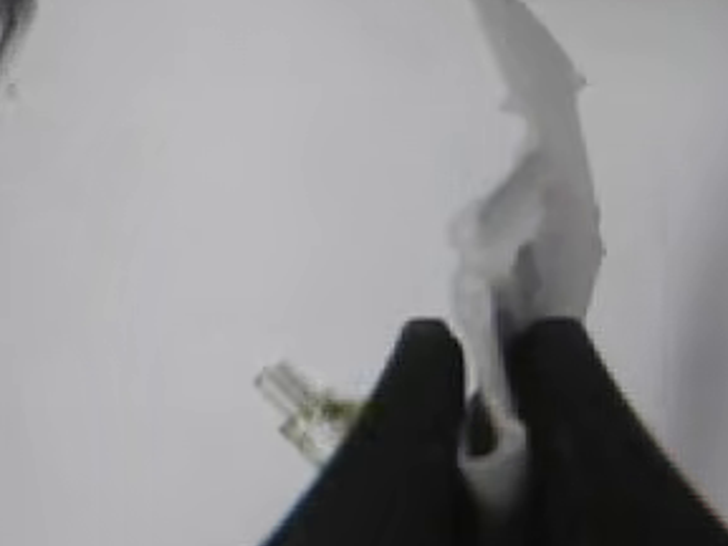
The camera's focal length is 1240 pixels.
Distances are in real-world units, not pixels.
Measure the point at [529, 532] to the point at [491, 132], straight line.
~16.8 centimetres.
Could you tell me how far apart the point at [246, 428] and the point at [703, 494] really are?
~9.9 centimetres.
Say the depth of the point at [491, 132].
~26.4 centimetres.
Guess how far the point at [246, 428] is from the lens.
~27.4 centimetres.
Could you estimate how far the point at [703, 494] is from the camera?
~26.4 centimetres.
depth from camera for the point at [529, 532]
~10.5 centimetres.
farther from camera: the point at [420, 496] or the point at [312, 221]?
The point at [312, 221].
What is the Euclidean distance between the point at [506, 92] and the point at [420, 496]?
~18.1 centimetres.
